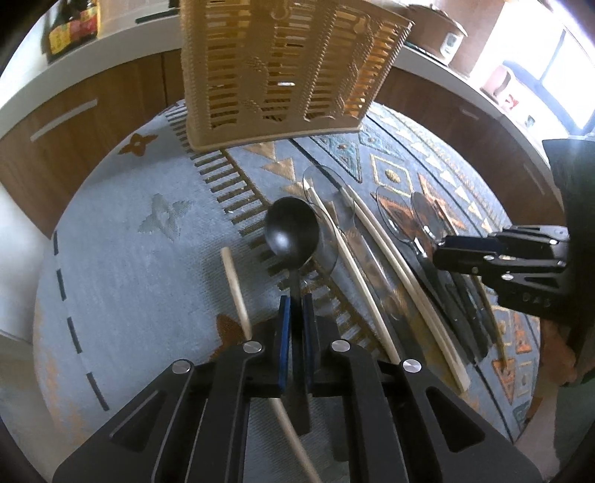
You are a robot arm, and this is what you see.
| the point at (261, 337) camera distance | 87 millimeters |
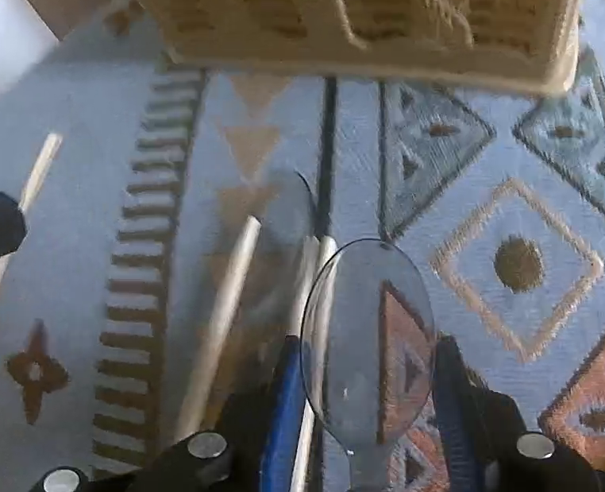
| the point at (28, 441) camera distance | 177 millimeters |
